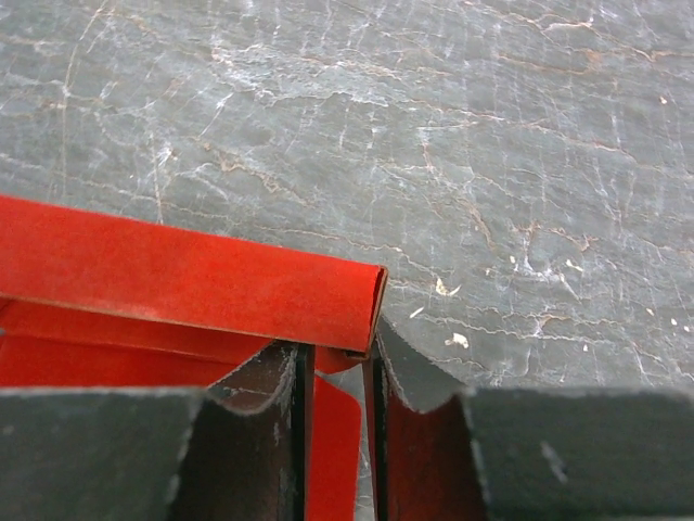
Question: How much farther than the spot at column 29, row 487 is the spot at column 412, row 308 from the camera?
(A) 163 millimetres
(B) 75 millimetres
Answer: (A)

Question: depth of the spot at column 227, row 197
(A) 196 millimetres
(B) 614 millimetres
(C) 347 millimetres
Answer: (A)

Question: depth of the spot at column 195, row 192
(A) 650 millimetres
(B) 355 millimetres
(C) 194 millimetres
(D) 1189 millimetres
Answer: (C)

Question: Does the spot at column 85, row 58 sit beyond the 520 millimetres mark from the camera?
(A) No
(B) Yes
Answer: (A)

Question: The spot at column 527, row 252 closer than 100 millimetres to the lens?
(A) Yes
(B) No
Answer: (B)

Question: Quick one: depth of the spot at column 116, row 32?
(A) 464 millimetres
(B) 993 millimetres
(C) 217 millimetres
(D) 101 millimetres
Answer: (C)

Question: Distance from the spot at column 29, row 487 to the spot at column 412, row 308?
(A) 171 millimetres
(B) 87 millimetres
Answer: (A)

